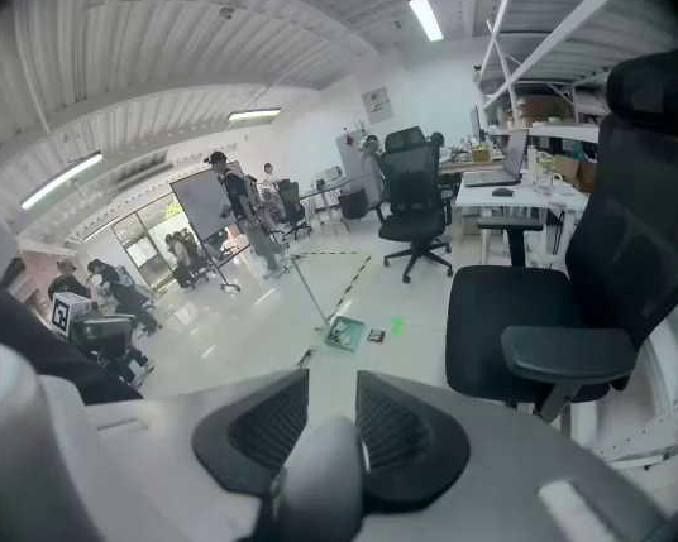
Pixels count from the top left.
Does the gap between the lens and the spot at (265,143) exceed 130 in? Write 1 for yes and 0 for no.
1
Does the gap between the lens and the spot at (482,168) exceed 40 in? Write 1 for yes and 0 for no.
1
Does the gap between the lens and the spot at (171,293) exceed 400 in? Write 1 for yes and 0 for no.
0
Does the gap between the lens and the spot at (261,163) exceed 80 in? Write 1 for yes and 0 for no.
1
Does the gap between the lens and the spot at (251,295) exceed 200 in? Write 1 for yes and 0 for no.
0
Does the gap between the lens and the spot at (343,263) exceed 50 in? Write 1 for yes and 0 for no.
1
